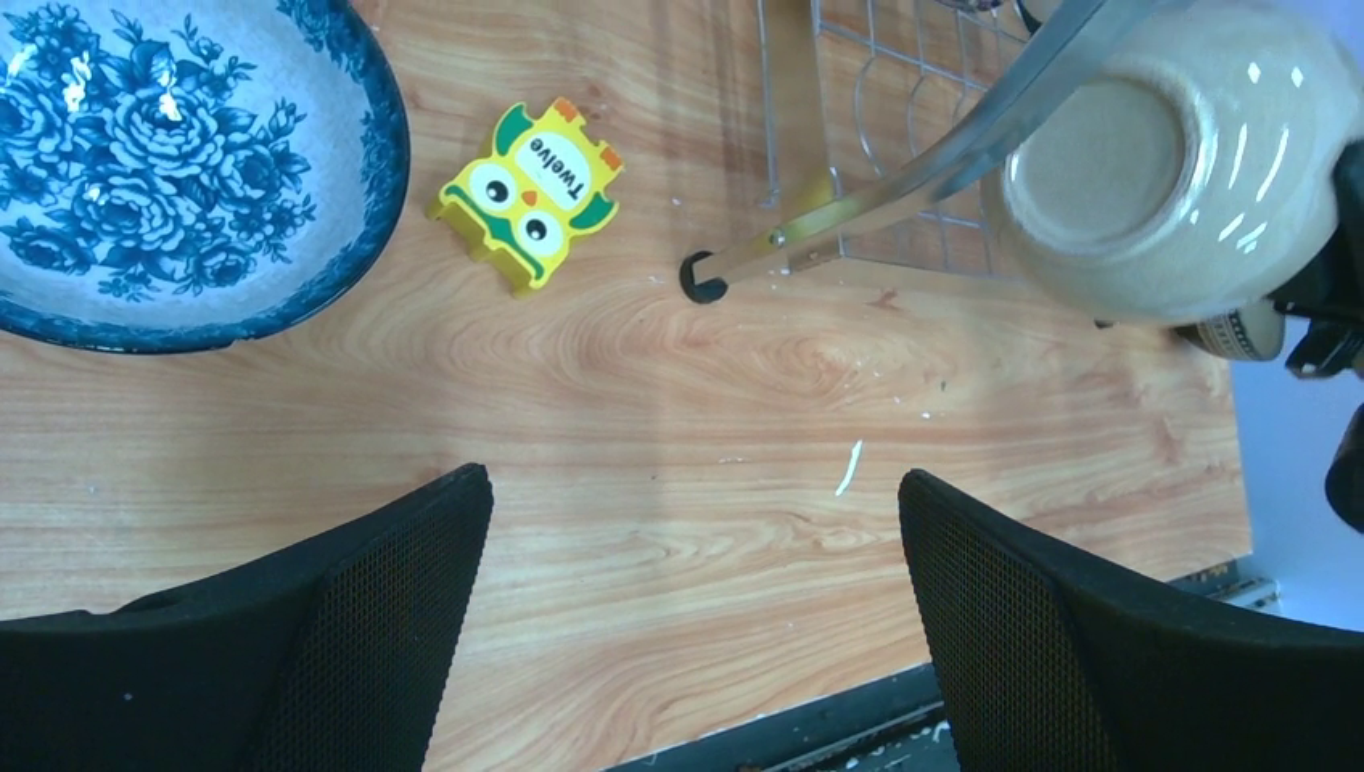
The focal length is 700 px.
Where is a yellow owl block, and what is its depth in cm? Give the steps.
Position in the image: (523, 201)
Edges: (484, 145), (580, 235)
Apparent span = √((580 − 484)² + (235 − 145)²) = 132 px
Real span ≈ 4.7 cm
Depth = focal length × real span ÷ apparent span = 700 × 4.7 ÷ 132 = 24.9 cm
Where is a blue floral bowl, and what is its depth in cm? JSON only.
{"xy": [206, 160], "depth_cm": 20.6}
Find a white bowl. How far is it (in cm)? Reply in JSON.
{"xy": [1162, 197], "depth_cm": 21.1}
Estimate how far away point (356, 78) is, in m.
0.197
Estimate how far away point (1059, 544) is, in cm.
10.2
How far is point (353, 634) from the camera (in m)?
0.090
